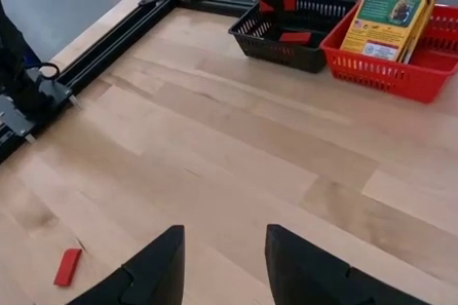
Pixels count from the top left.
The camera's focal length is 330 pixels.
Question: How far past the fingertips, in the pointing direction, is the red tray at (415, 80)? [cm] Leave out the unit.
Answer: 30.0

Question: How far to the side of the end effector does the red tray at (415, 80) lie? [cm] Leave out the unit. Count right as positive.
Answer: +23.8

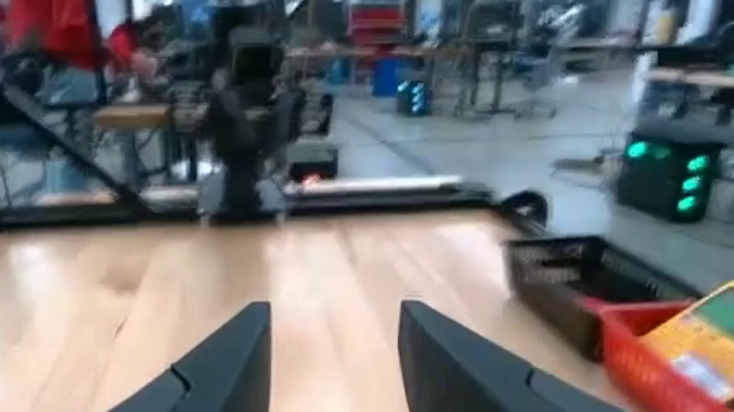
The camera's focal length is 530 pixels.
Question: How far past the fingertips, in the pointing direction, is the red tray at (674, 401)? [cm] Leave out the unit.
Answer: 17.8

Question: How far to the side of the end effector does the red tray at (674, 401) lie? [cm] Leave out the unit. Use signs: + is right.
Answer: +23.2

